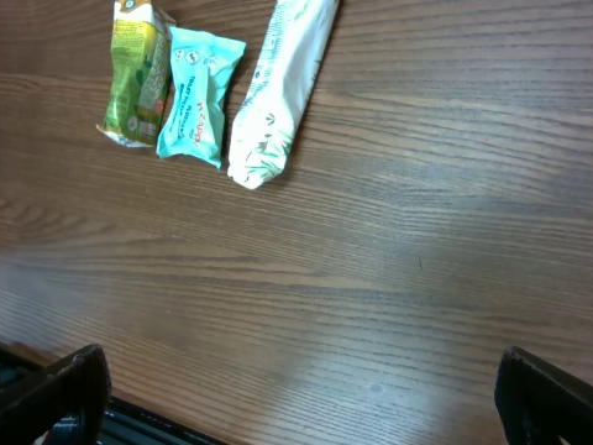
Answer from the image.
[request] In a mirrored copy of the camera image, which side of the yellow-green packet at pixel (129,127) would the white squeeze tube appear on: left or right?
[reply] Left.
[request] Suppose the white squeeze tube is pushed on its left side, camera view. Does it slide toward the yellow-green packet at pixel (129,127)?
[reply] No.
